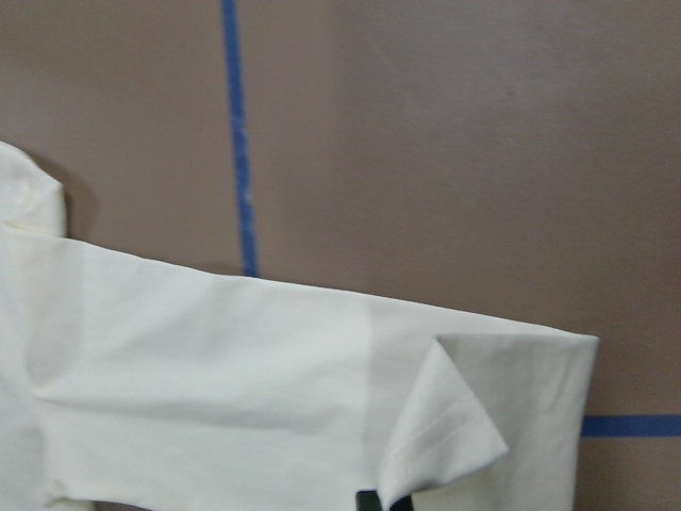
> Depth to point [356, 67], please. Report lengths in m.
0.292 meters
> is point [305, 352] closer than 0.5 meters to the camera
yes
